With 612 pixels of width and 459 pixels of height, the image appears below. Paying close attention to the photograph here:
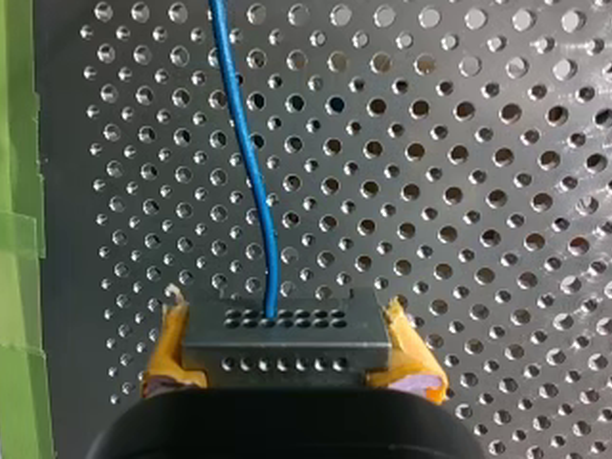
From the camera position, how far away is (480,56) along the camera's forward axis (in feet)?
0.877

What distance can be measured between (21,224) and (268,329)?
0.892 feet

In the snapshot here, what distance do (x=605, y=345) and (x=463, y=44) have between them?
0.164 m

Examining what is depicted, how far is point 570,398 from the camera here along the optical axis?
0.308 metres

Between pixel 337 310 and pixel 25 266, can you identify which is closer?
pixel 337 310

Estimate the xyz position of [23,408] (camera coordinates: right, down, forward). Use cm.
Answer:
(-19.0, 12.1, 37.8)

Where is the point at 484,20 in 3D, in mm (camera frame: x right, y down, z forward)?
(79, -92, 263)

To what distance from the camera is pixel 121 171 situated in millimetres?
315

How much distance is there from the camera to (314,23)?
0.275 metres

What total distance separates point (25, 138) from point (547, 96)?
0.888 feet

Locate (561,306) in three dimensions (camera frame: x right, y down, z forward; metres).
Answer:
(0.127, 0.039, 0.295)

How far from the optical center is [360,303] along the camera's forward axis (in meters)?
0.128

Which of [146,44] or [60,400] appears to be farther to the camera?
[60,400]

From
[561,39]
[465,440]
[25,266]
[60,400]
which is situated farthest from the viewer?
[60,400]

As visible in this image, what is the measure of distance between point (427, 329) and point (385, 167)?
0.091 m

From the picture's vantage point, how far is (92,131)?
12.21 inches

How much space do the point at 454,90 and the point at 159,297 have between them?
0.196 m

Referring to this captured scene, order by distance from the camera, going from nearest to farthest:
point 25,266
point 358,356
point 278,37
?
1. point 358,356
2. point 278,37
3. point 25,266

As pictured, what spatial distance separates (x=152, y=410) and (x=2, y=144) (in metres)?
0.295

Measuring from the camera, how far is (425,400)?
0.277 ft

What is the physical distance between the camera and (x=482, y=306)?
30.5 centimetres

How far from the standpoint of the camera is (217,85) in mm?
291

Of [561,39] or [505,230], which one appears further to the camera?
[505,230]
